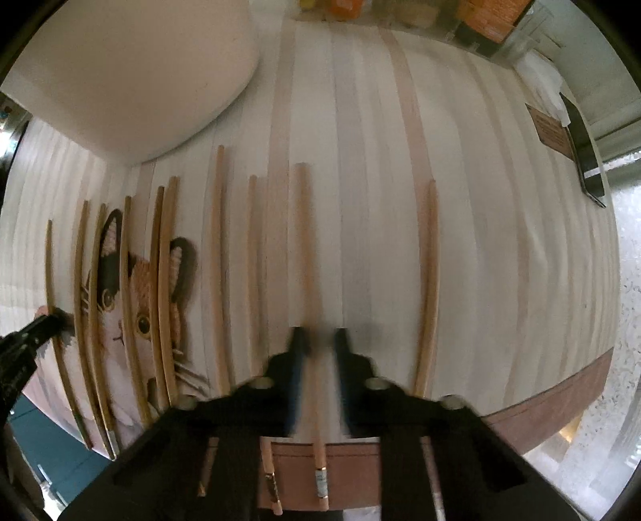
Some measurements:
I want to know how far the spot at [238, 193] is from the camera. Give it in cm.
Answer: Approximately 14.0cm.
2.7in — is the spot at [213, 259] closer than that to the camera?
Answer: No.
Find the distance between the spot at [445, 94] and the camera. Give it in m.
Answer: Approximately 0.142m.
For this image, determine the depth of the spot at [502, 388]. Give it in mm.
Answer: Approximately 137mm.
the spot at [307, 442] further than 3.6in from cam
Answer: Yes.
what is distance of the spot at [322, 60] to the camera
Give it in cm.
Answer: Approximately 14.2cm.
